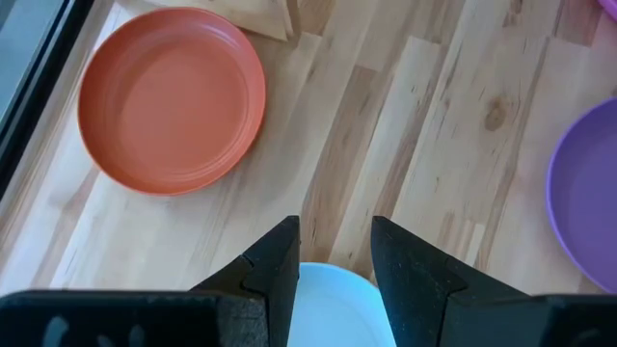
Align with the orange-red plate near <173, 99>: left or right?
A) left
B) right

A) left

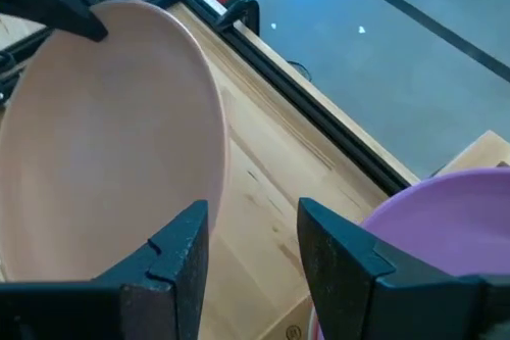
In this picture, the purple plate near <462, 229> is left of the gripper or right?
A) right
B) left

A) right

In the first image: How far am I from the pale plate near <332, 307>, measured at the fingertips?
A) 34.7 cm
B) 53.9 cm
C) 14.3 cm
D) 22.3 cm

D) 22.3 cm

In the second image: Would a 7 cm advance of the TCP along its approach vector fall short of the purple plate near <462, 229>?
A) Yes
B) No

B) No

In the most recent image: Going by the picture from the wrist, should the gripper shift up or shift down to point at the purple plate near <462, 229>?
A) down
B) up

A) down

